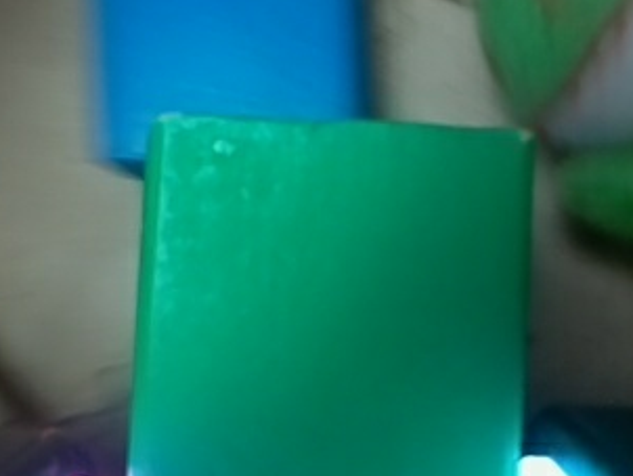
The camera is separated from pixel x=24, y=412 by 104 millimetres.
Seen from the camera, pixel x=57, y=57 lies at a depth of 109 millimetres.
The z-distance from the camera to pixel x=24, y=372 is 105 millimetres.
The picture puts pixel x=399, y=80 at a depth of 100 millimetres.
Between pixel x=24, y=412 and pixel x=399, y=80, the distance is 76 millimetres.
The real-world distance between pixel x=24, y=372 and pixel x=57, y=57 is approximately 50 millimetres.
